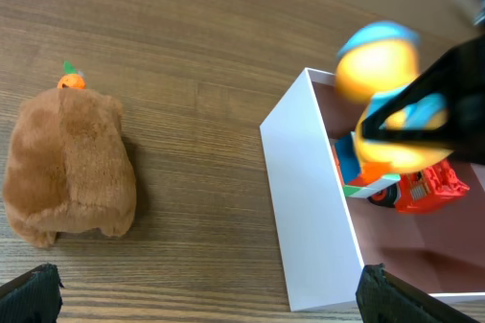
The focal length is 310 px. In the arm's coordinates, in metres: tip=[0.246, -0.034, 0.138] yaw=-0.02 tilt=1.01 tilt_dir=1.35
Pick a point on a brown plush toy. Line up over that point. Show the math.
Brown plush toy: pixel (70, 178)
Going straight down, the gripper lands at: (142, 317)
Offset right in the picture ≈ -0.057 m
Offset up in the picture ≈ 0.063 m
Picture right, in the arm's axes = (cos(yaw), sin(yaw)) = (cos(-0.02), sin(-0.02)) = (1.000, -0.020)
Picture up, in the arm's axes = (-sin(yaw), cos(yaw)) = (0.020, 1.000)
Move = offset right × picture right + offset up × picture up = -0.057 × (1.000, -0.020) + 0.063 × (0.020, 1.000) = (-0.056, 0.064) m
New position = tip + move = (0.246, -0.034) + (-0.056, 0.064) = (0.190, 0.030) m
Length of the move = √((-0.056)² + 0.064²) = 0.085 m
Lined up before moving (within 0.02 m)? 0.085 ≥ 0.02, so no
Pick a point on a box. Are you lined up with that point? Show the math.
Box: pixel (445, 249)
Going straight down, the gripper lands at: (142, 317)
Offset right in the picture ≈ 0.285 m
Offset up in the picture ≈ 0.068 m
Picture right, in the arm's axes = (cos(yaw), sin(yaw)) = (cos(-0.02), sin(-0.02)) = (1.000, -0.020)
Picture up, in the arm's axes = (-sin(yaw), cos(yaw)) = (0.020, 1.000)
Move = offset right × picture right + offset up × picture up = 0.285 × (1.000, -0.020) + 0.068 × (0.020, 1.000) = (0.286, 0.062) m
New position = tip + move = (0.246, -0.034) + (0.286, 0.062) = (0.532, 0.028) m
Length of the move = √(0.286² + 0.062²) = 0.293 m
Lined up (within 0.02 m)? 0.293 ≥ 0.02, so no
